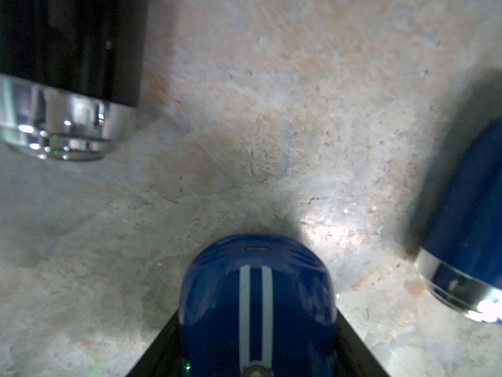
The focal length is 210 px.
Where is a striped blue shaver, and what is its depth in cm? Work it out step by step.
Location: (257, 287)
Edge pixels: (179, 305), (334, 305)
Size in pixels = 334 - 179 = 155 px
True size ≈ 5.0 cm
Depth = focal length * true size / size in pixels = 210 * 5.0 / 155 = 6.8 cm
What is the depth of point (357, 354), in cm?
6.2
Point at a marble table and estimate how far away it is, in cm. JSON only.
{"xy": [285, 97], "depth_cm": 7.5}
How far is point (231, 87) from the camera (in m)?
0.073
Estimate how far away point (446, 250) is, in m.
0.076
